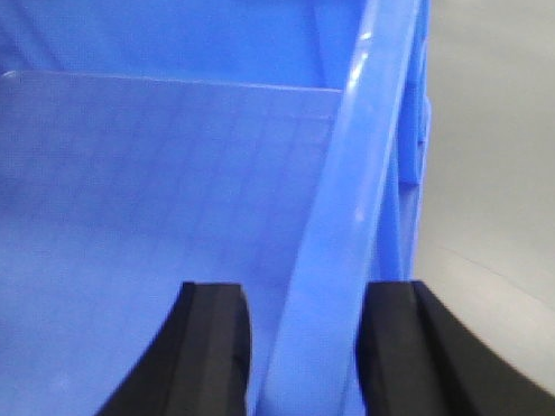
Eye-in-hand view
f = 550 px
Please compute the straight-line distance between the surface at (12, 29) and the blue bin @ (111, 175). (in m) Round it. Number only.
0.14
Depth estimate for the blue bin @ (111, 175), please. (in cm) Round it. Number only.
34
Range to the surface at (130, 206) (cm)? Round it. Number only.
33
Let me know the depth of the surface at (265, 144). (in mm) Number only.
344
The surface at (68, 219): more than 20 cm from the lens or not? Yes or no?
Yes
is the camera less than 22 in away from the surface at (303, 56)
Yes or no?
Yes
